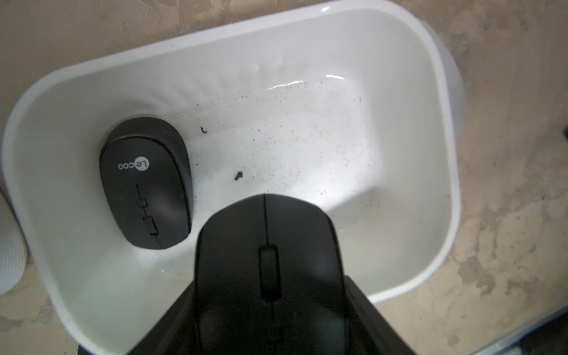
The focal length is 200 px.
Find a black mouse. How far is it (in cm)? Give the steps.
Pixel: (144, 159)
Edge pixels: (137, 118), (156, 248)
Apparent size = sqrt((156 - 137)^2 + (248 - 118)^2) = 131 px
Actual size ≈ 9.1 cm
Depth = focal length * actual size / apparent size = 200 * 9.1 / 131 = 13.9 cm
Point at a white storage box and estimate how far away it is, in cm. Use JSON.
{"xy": [322, 95], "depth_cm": 16.3}
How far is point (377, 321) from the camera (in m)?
0.066
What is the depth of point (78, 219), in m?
0.124
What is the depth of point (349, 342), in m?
0.068
